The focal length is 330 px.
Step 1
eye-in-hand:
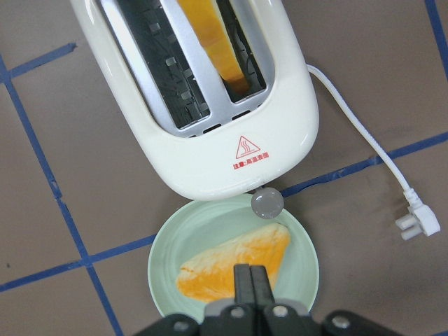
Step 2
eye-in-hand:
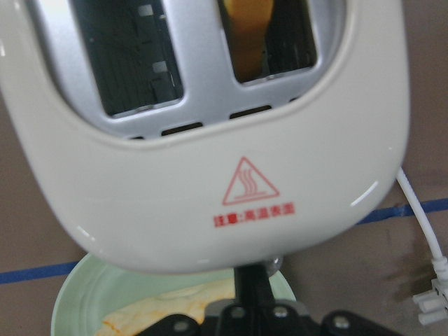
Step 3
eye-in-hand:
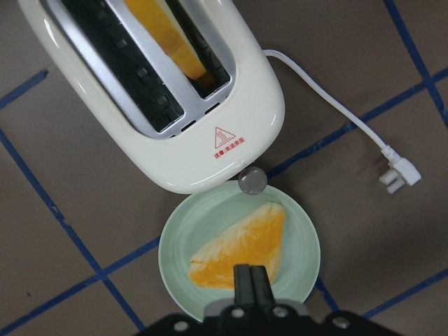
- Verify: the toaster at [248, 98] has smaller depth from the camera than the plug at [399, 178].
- yep
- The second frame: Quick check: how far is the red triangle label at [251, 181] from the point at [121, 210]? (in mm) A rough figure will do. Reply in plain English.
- It's about 41 mm.
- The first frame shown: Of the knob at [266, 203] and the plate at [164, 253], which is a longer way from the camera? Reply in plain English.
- That would be the plate.
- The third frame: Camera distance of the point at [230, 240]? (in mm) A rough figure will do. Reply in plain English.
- That's 375 mm.
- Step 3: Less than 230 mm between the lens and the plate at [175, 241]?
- nope
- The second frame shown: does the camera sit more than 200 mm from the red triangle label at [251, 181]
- nope
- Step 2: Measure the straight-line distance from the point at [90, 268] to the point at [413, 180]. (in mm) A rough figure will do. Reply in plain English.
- Somewhere around 265 mm.
